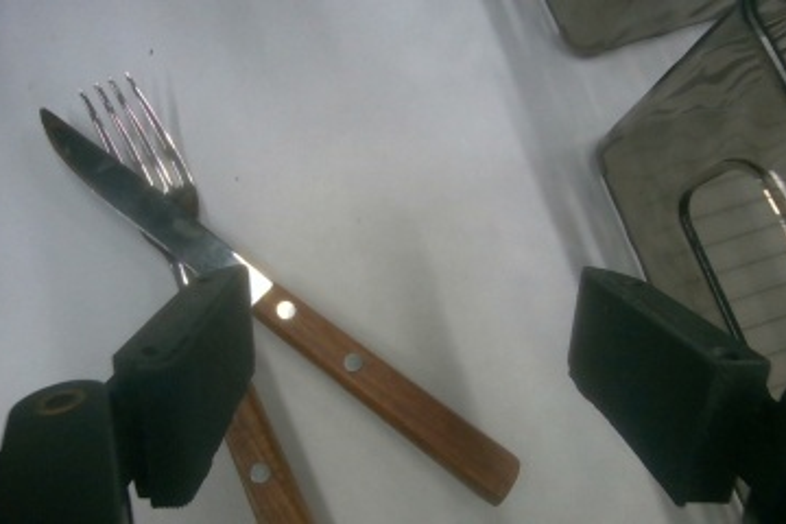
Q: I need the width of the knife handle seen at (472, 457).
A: 1.4 cm
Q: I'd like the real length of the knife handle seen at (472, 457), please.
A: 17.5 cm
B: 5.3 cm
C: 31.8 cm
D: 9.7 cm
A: D
